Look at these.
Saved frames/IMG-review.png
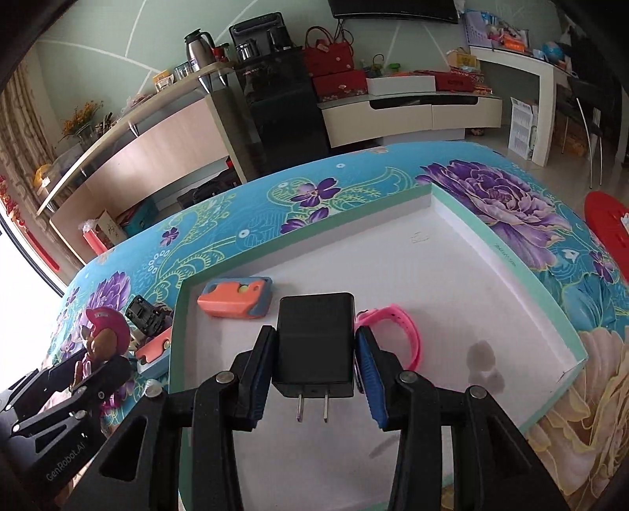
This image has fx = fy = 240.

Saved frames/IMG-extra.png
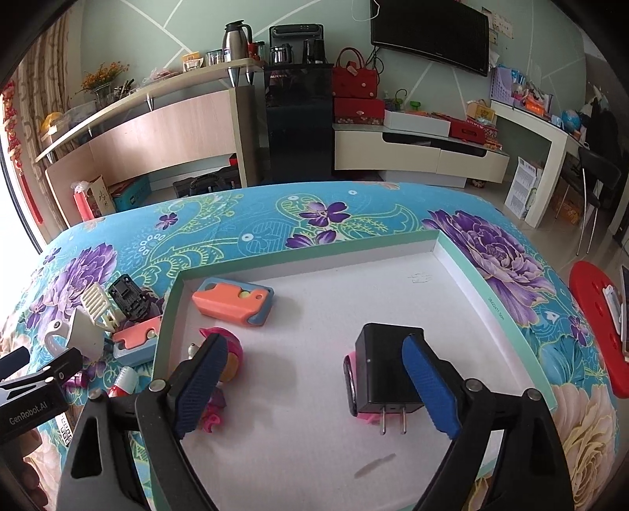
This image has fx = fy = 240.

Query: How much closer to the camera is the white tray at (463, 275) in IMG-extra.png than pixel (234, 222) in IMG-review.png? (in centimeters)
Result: 9.9 centimeters
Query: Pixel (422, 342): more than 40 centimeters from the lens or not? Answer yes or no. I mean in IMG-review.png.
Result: no
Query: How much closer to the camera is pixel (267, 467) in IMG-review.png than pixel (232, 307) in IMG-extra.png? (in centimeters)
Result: 7.0 centimeters
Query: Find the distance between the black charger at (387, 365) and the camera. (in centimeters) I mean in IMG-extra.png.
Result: 12.5 centimeters
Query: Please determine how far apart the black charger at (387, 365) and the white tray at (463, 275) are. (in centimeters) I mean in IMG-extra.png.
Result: 15.7 centimeters
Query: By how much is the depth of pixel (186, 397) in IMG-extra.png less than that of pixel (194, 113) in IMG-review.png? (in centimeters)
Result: 93.7 centimeters
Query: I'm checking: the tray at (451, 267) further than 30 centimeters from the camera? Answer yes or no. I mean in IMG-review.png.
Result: no
